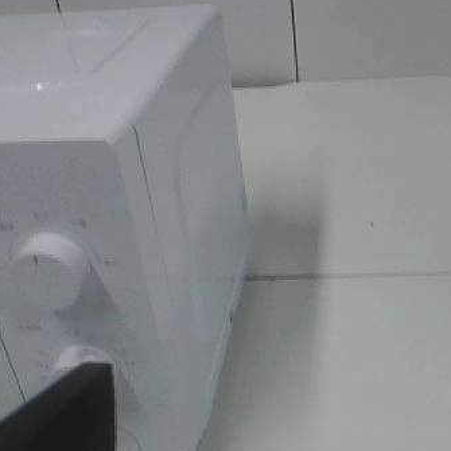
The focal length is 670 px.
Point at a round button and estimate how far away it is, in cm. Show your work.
Location: (51, 267)
Edges: (33, 303), (64, 235)
Apparent size = sqrt((64 - 33)**2 + (303 - 235)**2) = 75 px
Actual size ~ 3.9 cm
Depth = focal length * actual size / apparent size = 670 * 3.9 / 75 = 34.8 cm
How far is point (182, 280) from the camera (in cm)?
42.8
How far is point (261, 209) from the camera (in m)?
0.77
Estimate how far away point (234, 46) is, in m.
1.03
